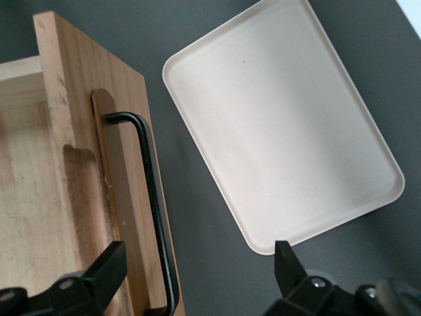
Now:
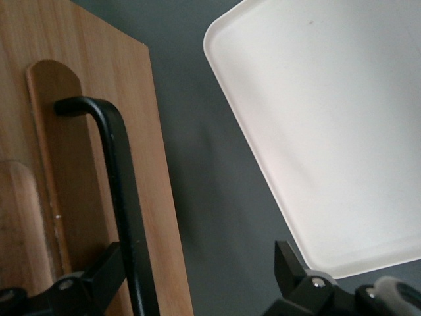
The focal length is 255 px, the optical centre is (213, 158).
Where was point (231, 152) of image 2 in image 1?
[186, 159]
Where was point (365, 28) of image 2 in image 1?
[280, 68]
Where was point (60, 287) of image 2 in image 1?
on the gripper
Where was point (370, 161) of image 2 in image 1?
[289, 162]
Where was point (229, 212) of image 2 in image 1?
[186, 209]
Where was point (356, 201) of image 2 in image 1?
[281, 193]
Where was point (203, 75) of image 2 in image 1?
[162, 98]
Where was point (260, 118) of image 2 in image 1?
[209, 132]
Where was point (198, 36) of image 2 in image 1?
[157, 67]
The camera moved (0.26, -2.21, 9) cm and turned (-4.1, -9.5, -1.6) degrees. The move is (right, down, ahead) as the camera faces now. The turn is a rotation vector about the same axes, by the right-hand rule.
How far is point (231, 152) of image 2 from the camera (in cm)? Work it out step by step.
Match in image 1: (186, 159)
Lens distortion: small
Without the rotation = (186, 159) rotated by (4.1, 9.5, 1.6) degrees = (229, 141)
Disparity in y = 141 - 152 = -11 px
Pixels from centre = 141 - 158 = -17 px
Depth = (focal length * move down - pixels from centre * move ahead) / disparity = (255 * (-2.21) - (-17) * 9) / (-11) = (-563.55 - (-153)) / (-11) = -410.55 / (-11) = 37.3 cm
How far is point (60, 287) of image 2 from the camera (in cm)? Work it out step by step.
Match in image 1: it moves with the camera, so can't triangulate
Depth ≈ 9.6 cm
